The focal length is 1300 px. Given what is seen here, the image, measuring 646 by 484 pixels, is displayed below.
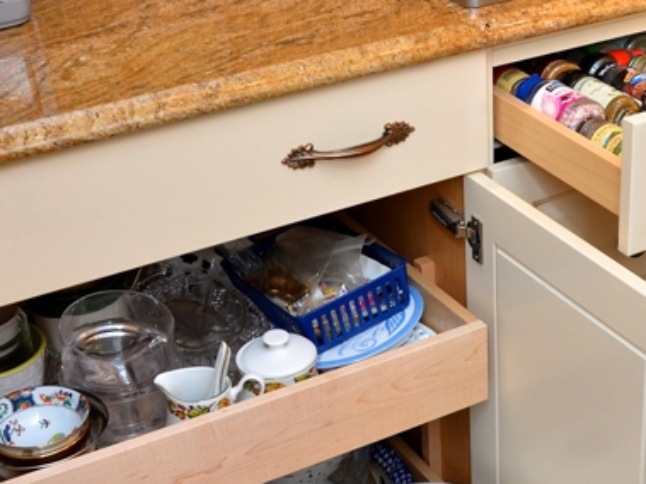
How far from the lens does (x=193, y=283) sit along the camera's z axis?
66.0 inches

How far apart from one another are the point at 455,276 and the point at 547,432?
23 cm

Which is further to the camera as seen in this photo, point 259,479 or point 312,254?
point 312,254

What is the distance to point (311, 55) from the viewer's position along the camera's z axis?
4.36ft

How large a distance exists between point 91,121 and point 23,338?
0.39 metres

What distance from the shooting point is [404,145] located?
1425mm

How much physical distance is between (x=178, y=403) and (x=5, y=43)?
424 millimetres

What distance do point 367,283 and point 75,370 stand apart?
1.11 ft

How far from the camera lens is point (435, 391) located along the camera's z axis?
4.81 ft

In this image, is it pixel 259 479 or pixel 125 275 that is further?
pixel 125 275

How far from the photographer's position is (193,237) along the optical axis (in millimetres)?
1366

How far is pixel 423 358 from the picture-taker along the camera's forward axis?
4.71 ft

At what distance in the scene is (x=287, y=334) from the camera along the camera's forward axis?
1.45m

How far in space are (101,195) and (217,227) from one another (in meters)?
0.14

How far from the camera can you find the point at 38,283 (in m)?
1.31

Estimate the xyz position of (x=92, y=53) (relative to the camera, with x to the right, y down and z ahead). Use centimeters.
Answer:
(-24, -20, 137)

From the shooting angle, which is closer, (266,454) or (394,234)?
(266,454)

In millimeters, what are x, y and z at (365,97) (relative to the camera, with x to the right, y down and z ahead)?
(46, -153, 1378)

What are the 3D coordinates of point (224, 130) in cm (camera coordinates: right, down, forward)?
(-10, -11, 132)

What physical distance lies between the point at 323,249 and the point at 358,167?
0.25 meters

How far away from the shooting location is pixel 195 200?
1346 mm
